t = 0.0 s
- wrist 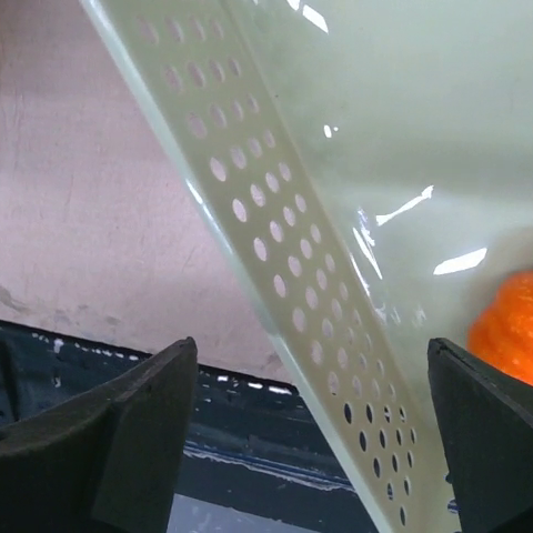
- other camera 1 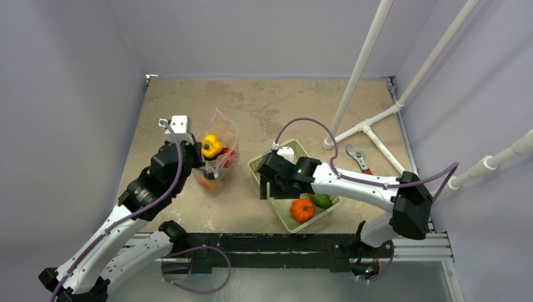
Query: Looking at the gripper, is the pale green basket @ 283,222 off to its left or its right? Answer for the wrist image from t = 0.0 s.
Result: left
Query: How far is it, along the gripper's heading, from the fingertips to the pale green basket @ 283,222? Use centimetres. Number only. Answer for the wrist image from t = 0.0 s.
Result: 5.7
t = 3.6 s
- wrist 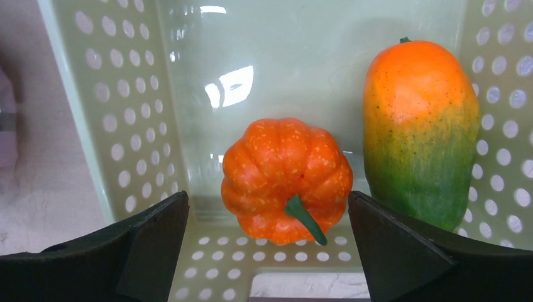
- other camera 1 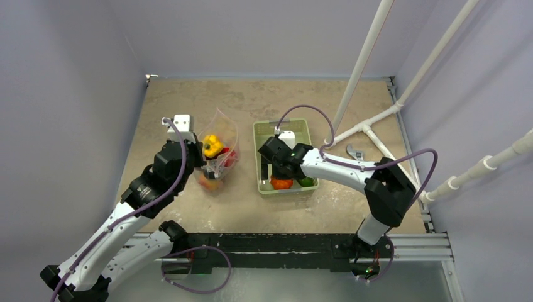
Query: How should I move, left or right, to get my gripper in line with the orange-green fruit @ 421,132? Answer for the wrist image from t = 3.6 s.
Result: right
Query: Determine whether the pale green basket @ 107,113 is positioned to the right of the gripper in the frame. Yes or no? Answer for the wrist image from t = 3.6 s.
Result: no
